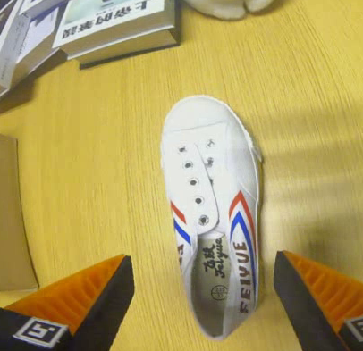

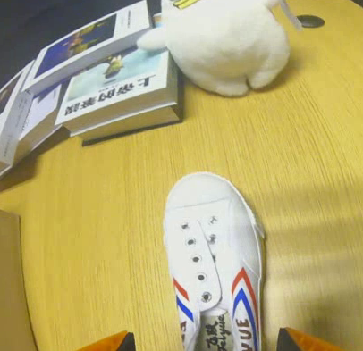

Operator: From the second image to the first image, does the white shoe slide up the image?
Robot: yes
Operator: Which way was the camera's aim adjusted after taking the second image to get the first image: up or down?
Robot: down
